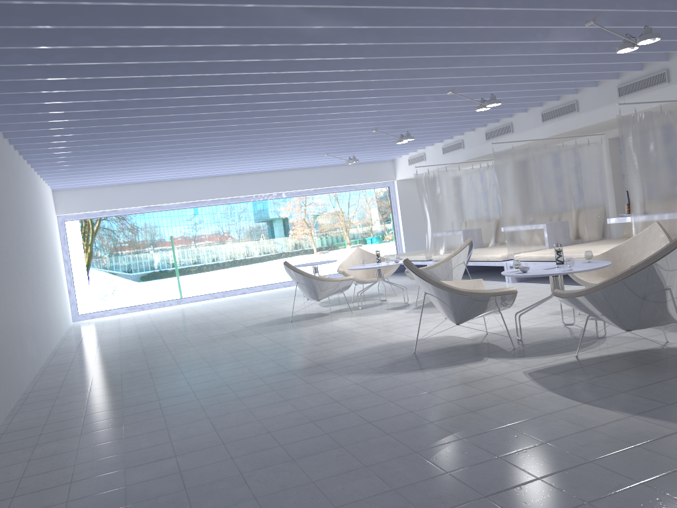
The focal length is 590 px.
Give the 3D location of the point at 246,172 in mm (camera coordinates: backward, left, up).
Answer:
(-11975, 1870, 1668)

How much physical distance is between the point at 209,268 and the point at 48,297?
5669mm

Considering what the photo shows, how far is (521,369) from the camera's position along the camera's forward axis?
3.80 metres

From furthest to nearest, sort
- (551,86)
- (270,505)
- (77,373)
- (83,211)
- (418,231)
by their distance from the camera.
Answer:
(418,231) → (83,211) → (551,86) → (77,373) → (270,505)

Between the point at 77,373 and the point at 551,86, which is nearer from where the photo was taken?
the point at 77,373

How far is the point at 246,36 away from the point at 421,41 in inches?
56.2

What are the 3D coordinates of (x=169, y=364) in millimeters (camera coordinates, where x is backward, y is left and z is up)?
(-5575, 1606, -1047)

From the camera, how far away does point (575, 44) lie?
18.7ft

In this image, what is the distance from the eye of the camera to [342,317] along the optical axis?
707 cm

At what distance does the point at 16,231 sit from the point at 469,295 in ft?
15.4

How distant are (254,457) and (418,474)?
864 mm

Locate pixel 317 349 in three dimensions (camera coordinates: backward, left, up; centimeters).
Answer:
(-534, 20, -87)

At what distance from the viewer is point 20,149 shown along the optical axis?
22.3 feet

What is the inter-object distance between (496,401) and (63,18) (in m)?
3.34

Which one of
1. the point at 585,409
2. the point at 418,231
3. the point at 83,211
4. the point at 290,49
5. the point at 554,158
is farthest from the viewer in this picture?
the point at 418,231

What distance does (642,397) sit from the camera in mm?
2998

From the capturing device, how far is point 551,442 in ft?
8.49

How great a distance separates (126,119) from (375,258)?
4.22 meters

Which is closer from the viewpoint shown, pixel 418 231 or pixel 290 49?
pixel 290 49

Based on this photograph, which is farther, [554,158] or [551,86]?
[554,158]

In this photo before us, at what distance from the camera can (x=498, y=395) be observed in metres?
3.34

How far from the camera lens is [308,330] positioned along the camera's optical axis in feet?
21.2

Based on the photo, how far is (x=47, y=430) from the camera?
12.6ft
